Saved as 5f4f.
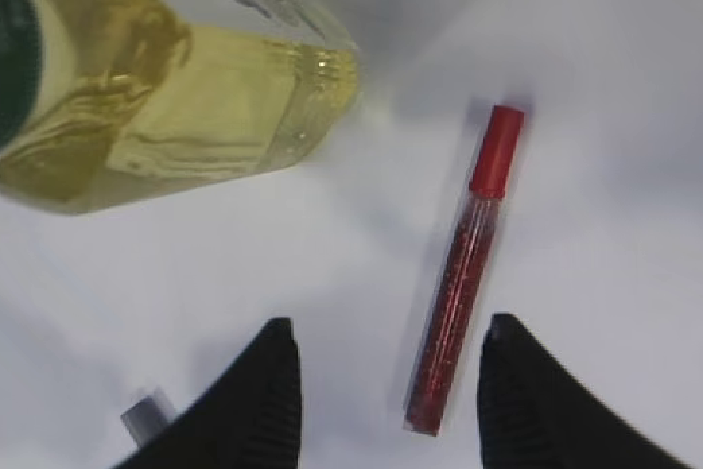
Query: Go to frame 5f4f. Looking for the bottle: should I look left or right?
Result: left
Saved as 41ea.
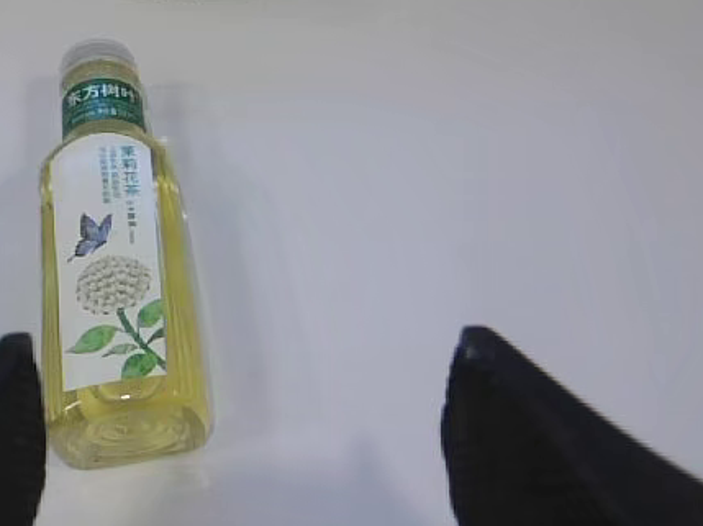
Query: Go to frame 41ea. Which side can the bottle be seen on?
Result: left
